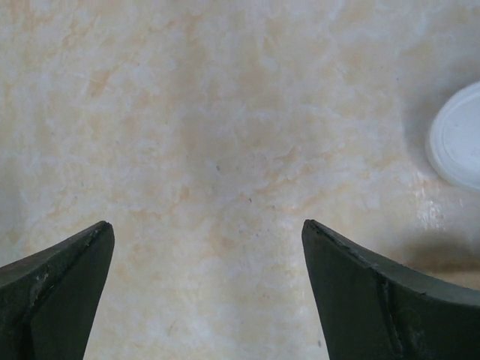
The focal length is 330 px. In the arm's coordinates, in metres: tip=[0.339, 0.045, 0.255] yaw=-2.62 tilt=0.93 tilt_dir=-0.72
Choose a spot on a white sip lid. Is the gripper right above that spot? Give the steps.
White sip lid: at (479, 144)
Where the gripper would land: (294, 198)
Error right in the picture ≈ 0.159 m
Error up in the picture ≈ 0.052 m
Picture right, in the arm's axes = (cos(yaw), sin(yaw)) = (cos(-2.62), sin(-2.62)) = (-0.867, -0.498)
Picture up, in the arm's axes = (-sin(yaw), cos(yaw)) = (0.498, -0.867)
Move = error right · picture right + error up · picture up = 0.159 · (-0.867, -0.498) + 0.052 · (0.498, -0.867) = (-0.112, -0.124) m
New position = tip + move = (0.339, 0.045) + (-0.112, -0.124) = (0.227, -0.079) m
Length of the move = √((-0.112)² + (-0.124)²) = 0.167 m
Lined up (within 0.02 m)? 0.167 ≥ 0.02, so no
